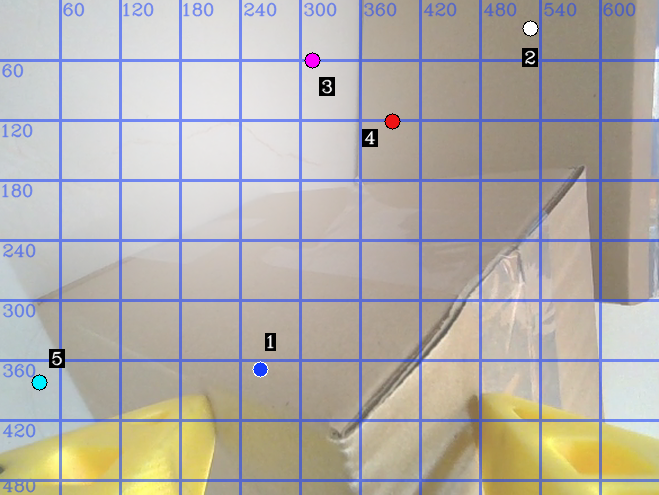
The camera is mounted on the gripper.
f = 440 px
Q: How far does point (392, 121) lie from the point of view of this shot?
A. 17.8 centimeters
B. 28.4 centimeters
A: B.
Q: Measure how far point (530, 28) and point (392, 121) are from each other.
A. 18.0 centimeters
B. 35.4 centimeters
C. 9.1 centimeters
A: C.
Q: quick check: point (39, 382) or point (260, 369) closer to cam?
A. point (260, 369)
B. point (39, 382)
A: A.
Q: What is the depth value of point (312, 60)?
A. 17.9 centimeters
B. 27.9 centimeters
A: B.
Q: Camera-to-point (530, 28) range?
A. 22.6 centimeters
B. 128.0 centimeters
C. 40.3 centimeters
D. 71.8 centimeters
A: A.
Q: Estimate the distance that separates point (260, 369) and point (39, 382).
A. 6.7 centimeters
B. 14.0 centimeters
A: B.
